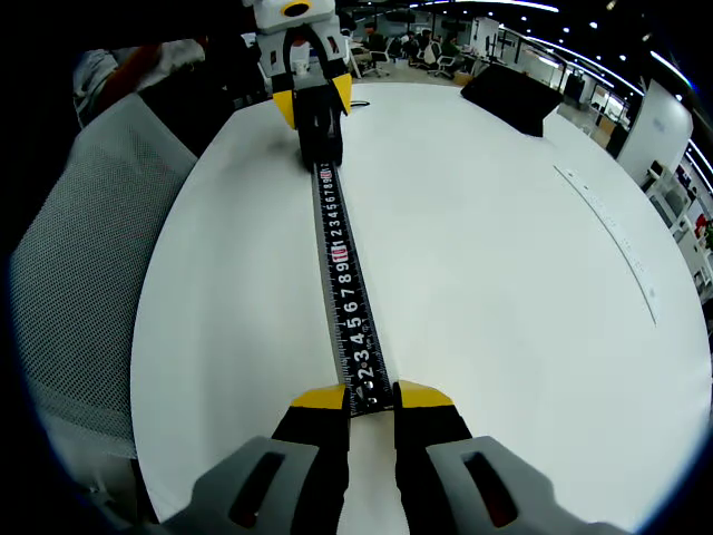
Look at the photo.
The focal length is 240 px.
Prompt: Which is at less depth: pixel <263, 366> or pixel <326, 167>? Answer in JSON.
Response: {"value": "pixel <263, 366>"}

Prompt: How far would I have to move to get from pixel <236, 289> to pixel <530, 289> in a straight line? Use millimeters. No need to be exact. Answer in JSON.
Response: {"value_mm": 231}

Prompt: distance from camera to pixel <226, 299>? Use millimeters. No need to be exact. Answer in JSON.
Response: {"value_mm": 158}

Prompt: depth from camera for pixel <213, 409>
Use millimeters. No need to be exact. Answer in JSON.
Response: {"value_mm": 114}

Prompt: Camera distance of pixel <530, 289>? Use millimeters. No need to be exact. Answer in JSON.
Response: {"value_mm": 156}

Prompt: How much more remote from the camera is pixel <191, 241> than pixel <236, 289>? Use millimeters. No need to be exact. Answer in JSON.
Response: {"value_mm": 31}

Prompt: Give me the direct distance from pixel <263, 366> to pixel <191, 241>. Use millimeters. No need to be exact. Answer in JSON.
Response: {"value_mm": 157}

